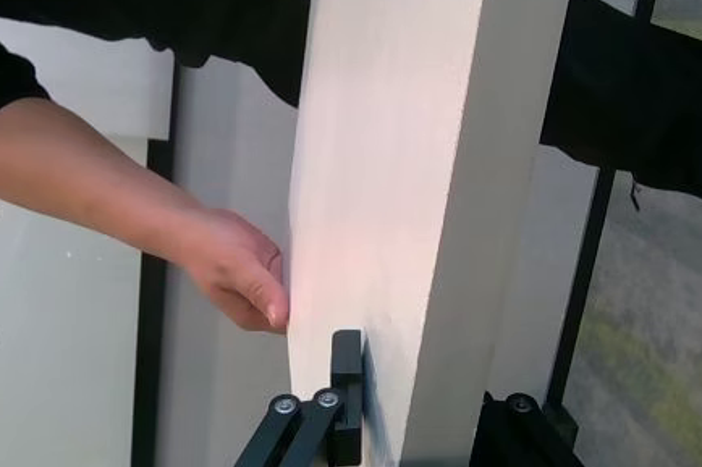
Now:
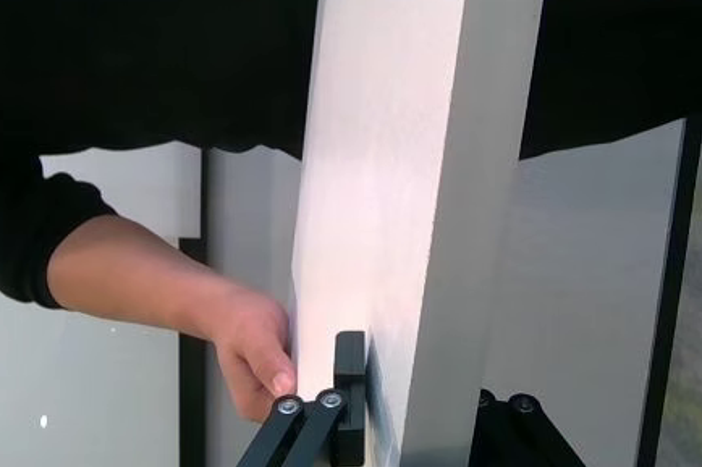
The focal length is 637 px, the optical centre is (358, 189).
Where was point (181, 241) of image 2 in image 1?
[150, 143]
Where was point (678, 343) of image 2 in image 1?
[597, 270]
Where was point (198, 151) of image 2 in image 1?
[170, 57]
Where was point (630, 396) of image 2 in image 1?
[551, 318]
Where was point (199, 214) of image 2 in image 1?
[169, 115]
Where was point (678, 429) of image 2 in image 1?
[590, 346]
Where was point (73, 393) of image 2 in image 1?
[39, 279]
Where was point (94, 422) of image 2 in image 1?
[58, 307]
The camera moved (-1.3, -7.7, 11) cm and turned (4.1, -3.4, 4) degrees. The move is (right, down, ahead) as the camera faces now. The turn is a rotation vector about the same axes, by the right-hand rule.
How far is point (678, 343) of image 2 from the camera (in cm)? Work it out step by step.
Same point in image 1: (597, 270)
Lens distortion: small
With the camera's turn undone = (597, 270) rotated by (-4.1, 3.4, -4) degrees = (651, 300)
Shift in y = 300 - 343 = -43 px
Pixels from centre = 300 - 189 = 111 px
Depth = (focal length · move down - pixels from centre · move ahead) / shift = (637 · (-7.7) - 111 · 11) / (-43) = (-4904.9 - 1221) / (-43) = -6125.9 / (-43) = 142.5 cm
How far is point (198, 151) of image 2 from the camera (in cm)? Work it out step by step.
Same point in image 1: (170, 57)
Lens distortion: small
With the camera's turn undone = (170, 57) rotated by (-4.1, 3.4, -4) degrees = (205, 117)
Shift in y = 117 - 151 = -34 px
Pixels from centre = 117 - 189 = -72 px
Depth = (focal length · move down - pixels from centre · move ahead) / shift = (637 · (-7.7) - (-72) · 11) / (-34) = (-4904.9 - (-792)) / (-34) = -4112.9 / (-34) = 121.0 cm
